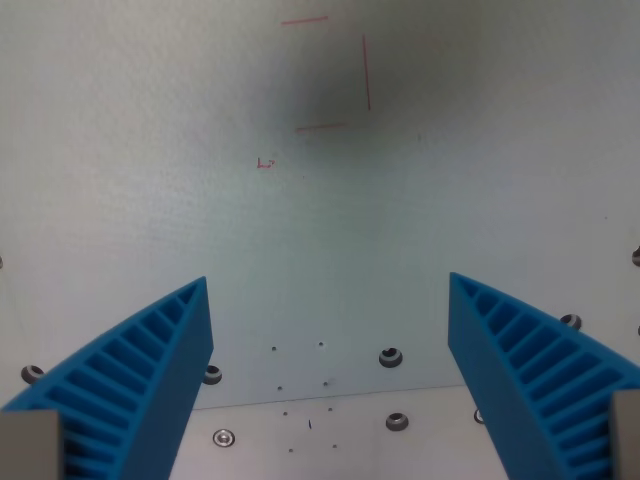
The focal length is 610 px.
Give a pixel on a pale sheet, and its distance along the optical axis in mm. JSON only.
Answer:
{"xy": [330, 230], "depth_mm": 429}

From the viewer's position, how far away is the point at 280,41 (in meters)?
0.374

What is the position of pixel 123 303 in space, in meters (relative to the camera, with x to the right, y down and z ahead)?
(-0.146, 0.037, 0.450)

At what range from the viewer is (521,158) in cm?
41.0

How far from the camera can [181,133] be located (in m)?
0.397

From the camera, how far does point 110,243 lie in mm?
430

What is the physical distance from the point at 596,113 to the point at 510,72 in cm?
6.5

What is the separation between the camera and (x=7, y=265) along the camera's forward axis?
17.14 inches

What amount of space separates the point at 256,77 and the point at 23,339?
0.266 m

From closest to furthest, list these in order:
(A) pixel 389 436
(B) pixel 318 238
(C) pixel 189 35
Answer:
(C) pixel 189 35 < (B) pixel 318 238 < (A) pixel 389 436

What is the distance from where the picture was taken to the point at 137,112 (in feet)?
1.282

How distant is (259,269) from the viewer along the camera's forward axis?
0.441 metres

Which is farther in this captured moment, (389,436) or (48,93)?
(389,436)

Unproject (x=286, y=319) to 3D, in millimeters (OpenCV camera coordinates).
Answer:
(-27, 50, 461)

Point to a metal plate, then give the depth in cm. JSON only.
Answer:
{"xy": [300, 440], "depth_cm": 50.6}

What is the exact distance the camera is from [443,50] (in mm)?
378

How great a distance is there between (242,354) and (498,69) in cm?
27.5

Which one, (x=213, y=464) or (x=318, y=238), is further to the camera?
(x=213, y=464)

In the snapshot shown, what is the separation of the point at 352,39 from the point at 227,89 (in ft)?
0.275
